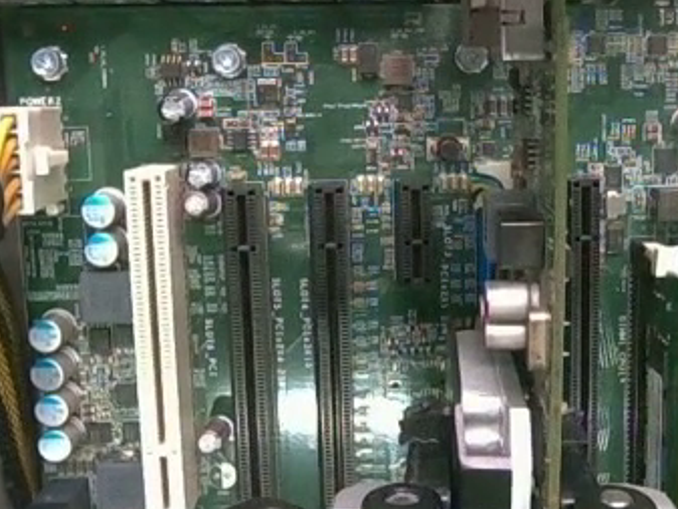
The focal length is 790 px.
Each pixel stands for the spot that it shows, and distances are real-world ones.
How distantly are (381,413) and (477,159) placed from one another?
6.9cm

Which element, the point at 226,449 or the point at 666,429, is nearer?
the point at 666,429

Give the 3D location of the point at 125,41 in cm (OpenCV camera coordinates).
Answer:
(-5.0, -5.1, 19.2)

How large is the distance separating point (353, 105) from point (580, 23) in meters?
0.059

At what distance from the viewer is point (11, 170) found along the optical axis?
0.562 feet

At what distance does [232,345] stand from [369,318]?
0.034 metres

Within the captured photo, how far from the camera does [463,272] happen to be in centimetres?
19.8

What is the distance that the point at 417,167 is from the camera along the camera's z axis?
194 mm

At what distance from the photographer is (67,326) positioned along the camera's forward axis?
202mm

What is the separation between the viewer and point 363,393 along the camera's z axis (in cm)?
20.5

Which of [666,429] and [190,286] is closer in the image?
[666,429]

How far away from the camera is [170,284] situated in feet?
0.624

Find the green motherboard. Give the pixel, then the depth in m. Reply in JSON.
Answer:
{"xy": [328, 101], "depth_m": 0.192}

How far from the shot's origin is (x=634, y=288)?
194 millimetres

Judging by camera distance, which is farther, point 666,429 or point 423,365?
point 423,365

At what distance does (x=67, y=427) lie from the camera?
8.06 inches

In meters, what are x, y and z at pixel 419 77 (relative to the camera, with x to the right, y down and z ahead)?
(0.020, -0.043, 0.190)
